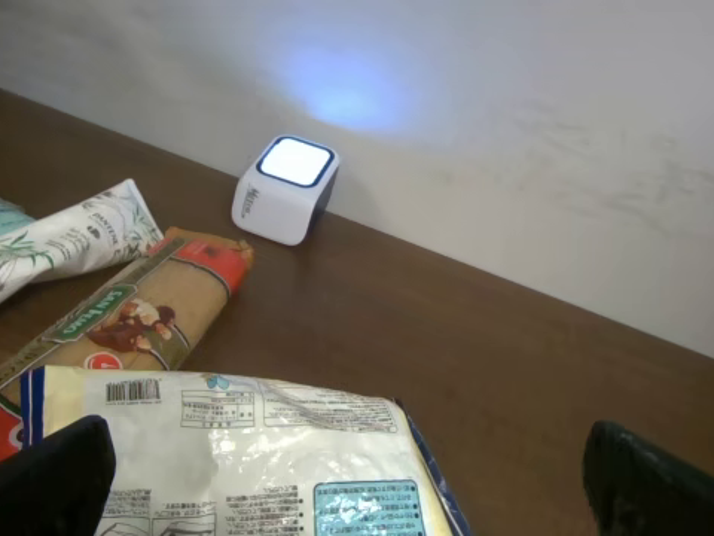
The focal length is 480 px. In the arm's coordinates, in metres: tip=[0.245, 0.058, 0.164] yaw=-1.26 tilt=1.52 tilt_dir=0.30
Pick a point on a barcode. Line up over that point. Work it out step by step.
Barcode: at (137, 389)
Where the gripper would land: below the image
Offset right in the image ≈ -0.083 m
Offset up in the image ≈ 0.123 m
Image right, in the arm's axes = (cos(yaw), sin(yaw)) = (cos(-1.26), sin(-1.26)) = (0.306, -0.952)
Image up, in the arm's axes = (-sin(yaw), cos(yaw)) = (0.952, 0.306)
Move = offset right · image right + offset up · image up = -0.083 · (0.306, -0.952) + 0.123 · (0.952, 0.306) = (0.092, 0.117) m
Target = tip + move = (0.245, 0.058) + (0.092, 0.117) = (0.337, 0.175) m
Distance to move = √(0.092² + 0.117²) = 0.149 m
Already lined up (within 0.02 m)? 0.149 ≥ 0.02, so no
